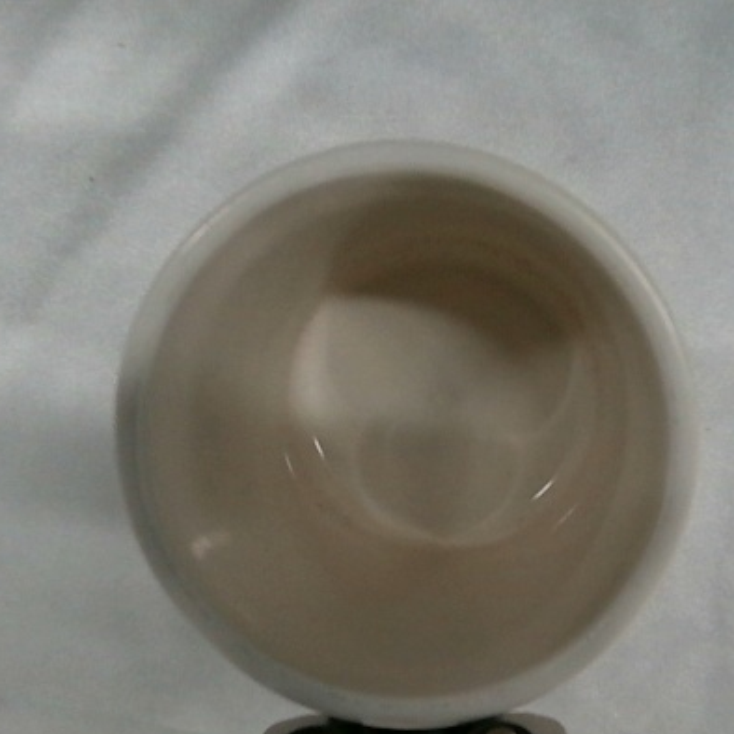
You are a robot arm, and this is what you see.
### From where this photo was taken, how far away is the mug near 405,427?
Somewhere near 19 cm.

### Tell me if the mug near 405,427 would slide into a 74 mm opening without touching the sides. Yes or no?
no

